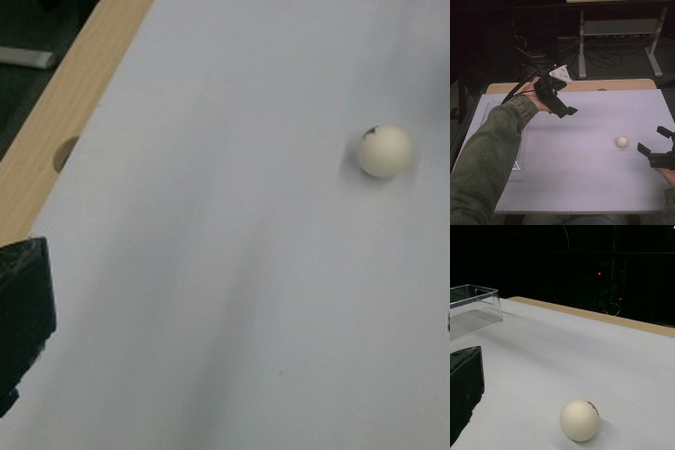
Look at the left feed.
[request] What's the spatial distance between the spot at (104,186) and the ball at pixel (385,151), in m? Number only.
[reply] 0.244
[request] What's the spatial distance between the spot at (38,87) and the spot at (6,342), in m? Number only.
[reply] 1.694
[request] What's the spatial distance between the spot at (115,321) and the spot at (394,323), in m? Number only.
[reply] 0.208
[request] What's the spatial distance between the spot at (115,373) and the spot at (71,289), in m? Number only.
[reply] 0.082
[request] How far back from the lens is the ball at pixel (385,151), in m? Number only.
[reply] 0.301
